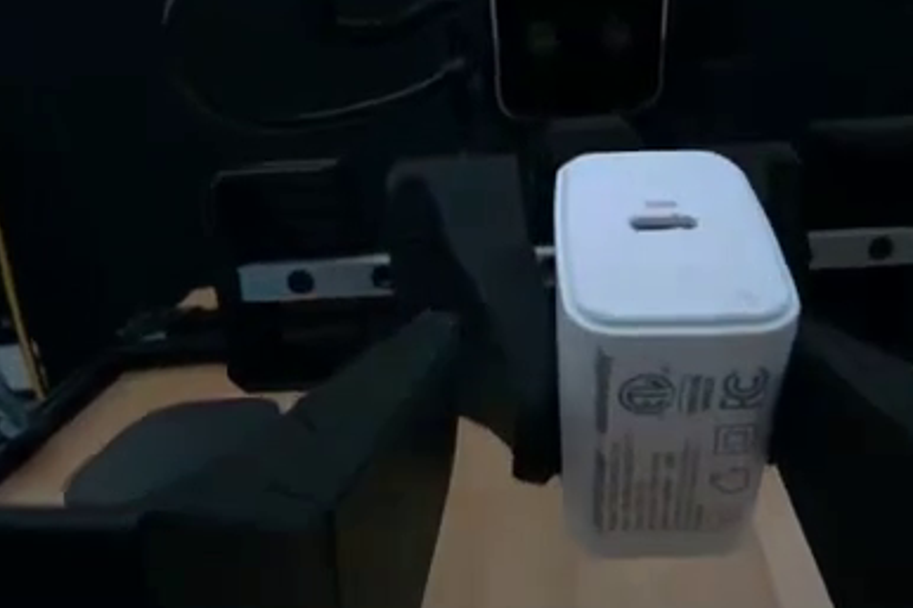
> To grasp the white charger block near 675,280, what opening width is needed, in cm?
2.7 cm
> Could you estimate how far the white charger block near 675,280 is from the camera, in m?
0.092 m
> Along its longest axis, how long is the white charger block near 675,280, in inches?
2.2 in
